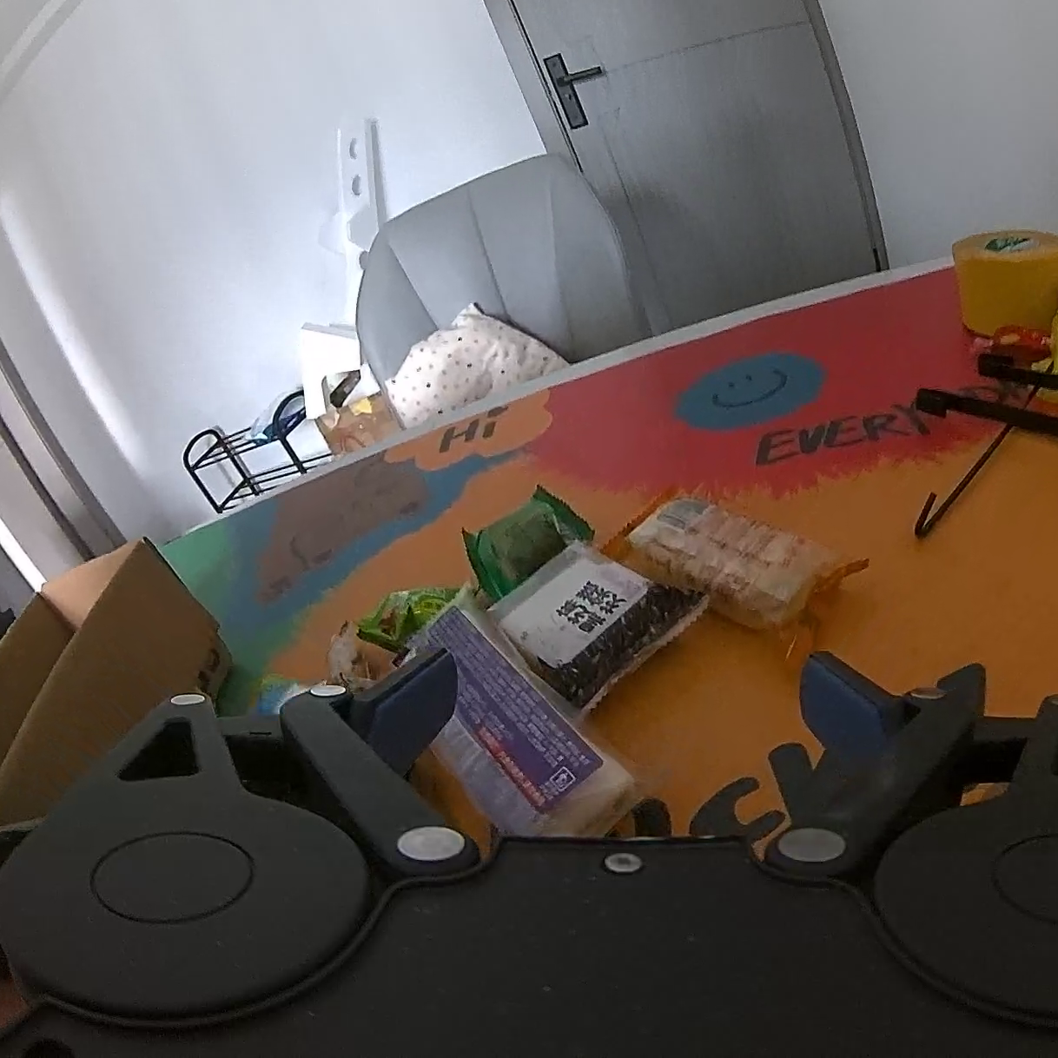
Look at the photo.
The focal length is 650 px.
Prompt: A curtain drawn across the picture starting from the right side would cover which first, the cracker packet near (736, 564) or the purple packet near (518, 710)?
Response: the cracker packet

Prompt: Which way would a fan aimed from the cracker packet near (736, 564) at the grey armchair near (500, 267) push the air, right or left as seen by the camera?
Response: left

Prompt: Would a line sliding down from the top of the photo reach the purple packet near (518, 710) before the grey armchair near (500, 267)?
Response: no

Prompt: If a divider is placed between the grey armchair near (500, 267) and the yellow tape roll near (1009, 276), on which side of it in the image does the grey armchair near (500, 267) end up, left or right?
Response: left

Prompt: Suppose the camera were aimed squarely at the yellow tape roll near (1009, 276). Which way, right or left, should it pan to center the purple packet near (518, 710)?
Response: left

